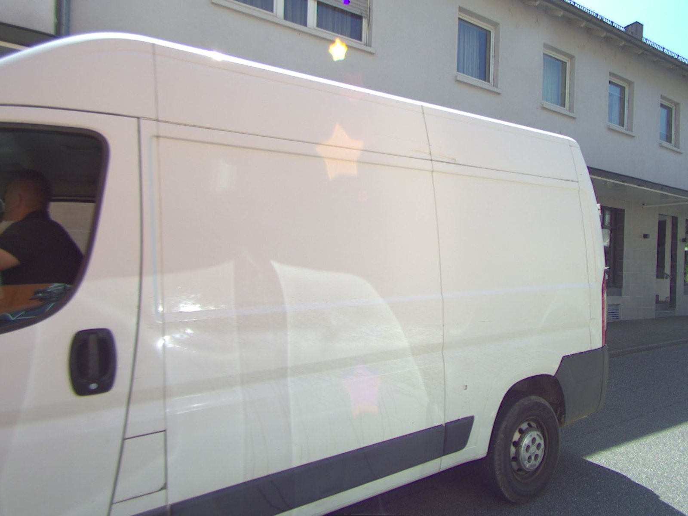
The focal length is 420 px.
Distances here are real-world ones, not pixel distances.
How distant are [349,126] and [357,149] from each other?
0.12 m

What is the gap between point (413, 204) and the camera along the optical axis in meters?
2.32

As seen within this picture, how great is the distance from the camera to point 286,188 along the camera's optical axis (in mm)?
1949

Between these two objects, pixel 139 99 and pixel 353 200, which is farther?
pixel 353 200

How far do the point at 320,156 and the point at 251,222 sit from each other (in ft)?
1.59

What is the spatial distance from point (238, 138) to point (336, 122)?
0.52 meters

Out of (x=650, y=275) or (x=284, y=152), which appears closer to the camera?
(x=284, y=152)

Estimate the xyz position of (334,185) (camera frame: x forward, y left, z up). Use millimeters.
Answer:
(2107, 45, 348)

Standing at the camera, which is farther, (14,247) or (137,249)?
(137,249)

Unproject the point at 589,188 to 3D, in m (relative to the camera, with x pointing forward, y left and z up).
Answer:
(3.19, -1.90, 0.52)

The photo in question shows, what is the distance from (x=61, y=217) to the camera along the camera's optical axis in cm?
157

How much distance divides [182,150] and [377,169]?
0.95 m

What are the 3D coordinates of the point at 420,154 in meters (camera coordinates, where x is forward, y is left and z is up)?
(2.36, -0.43, 0.56)

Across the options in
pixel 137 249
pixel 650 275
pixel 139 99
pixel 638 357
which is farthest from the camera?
pixel 650 275

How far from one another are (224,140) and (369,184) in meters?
0.74

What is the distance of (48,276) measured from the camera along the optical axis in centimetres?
151

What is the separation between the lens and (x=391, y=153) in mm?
2267

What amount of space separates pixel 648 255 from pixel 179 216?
1257cm

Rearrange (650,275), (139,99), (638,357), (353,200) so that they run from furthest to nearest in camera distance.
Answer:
(650,275), (638,357), (353,200), (139,99)

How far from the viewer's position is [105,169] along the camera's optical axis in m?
1.69

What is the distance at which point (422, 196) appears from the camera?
7.68 feet

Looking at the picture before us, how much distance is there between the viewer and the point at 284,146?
1.99m

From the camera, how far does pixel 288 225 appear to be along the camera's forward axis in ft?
6.34
